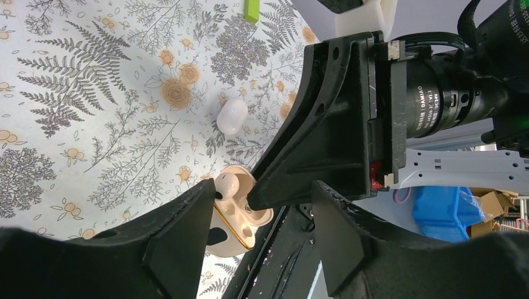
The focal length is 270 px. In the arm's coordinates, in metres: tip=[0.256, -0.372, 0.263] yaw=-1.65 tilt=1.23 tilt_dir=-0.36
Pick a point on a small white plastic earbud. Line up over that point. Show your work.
Small white plastic earbud: at (226, 180)
Going straight down, the gripper lands at: (239, 190)
Gap right in the image ~ -0.008 m
Gap up in the image ~ 0.005 m
Image right, in the arm's axes = (cos(yaw), sin(yaw)) = (cos(-1.65), sin(-1.65)) = (-0.079, -0.997)
Image up, in the arm's axes = (-sin(yaw), cos(yaw)) = (0.997, -0.079)
Move = gap right * image right + gap up * image up = -0.008 * (-0.079, -0.997) + 0.005 * (0.997, -0.079) = (0.006, 0.008) m
New position = tip + move = (0.256, -0.372) + (0.006, 0.008) = (0.262, -0.364) m
Length of the move = sqrt(0.006**2 + 0.008**2) = 0.010 m
Lined up already (within 0.02 m)? 0.010 < 0.02, so yes
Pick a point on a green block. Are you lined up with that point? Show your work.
Green block: at (252, 18)
Going straight down, the gripper lands at: (239, 190)
Gap right in the image ~ 0.149 m
Gap up in the image ~ 0.351 m
Image right, in the arm's axes = (cos(yaw), sin(yaw)) = (cos(-1.65), sin(-1.65)) = (-0.079, -0.997)
Image up, in the arm's axes = (-sin(yaw), cos(yaw)) = (0.997, -0.079)
Move = gap right * image right + gap up * image up = 0.149 * (-0.079, -0.997) + 0.351 * (0.997, -0.079) = (0.338, -0.176) m
New position = tip + move = (0.256, -0.372) + (0.338, -0.176) = (0.594, -0.548) m
Length of the move = sqrt(0.338**2 + (-0.176)**2) = 0.381 m
Lined up (within 0.02 m)? 0.381 >= 0.02, so no
